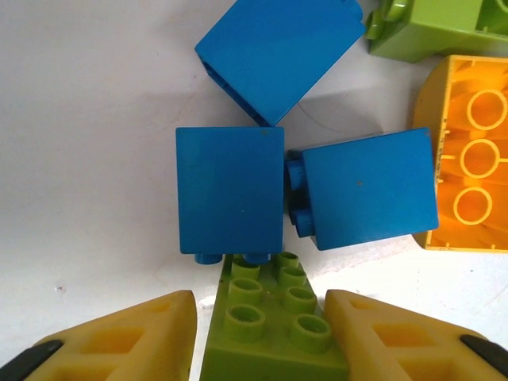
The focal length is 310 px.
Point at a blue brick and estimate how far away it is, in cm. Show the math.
Pixel: (360, 190)
Opposite edges: (289, 204), (433, 177)
Apparent size = √((433 - 289)² + (204 - 177)²) = 147 px
True size ≈ 4.6 cm
Distance = focal length × true size / apparent size = 310 × 4.6 / 147 = 9.7 cm
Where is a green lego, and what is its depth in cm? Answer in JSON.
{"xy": [268, 333], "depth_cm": 7.3}
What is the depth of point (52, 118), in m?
0.119
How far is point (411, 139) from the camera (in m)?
0.092
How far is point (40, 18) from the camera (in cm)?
11.4
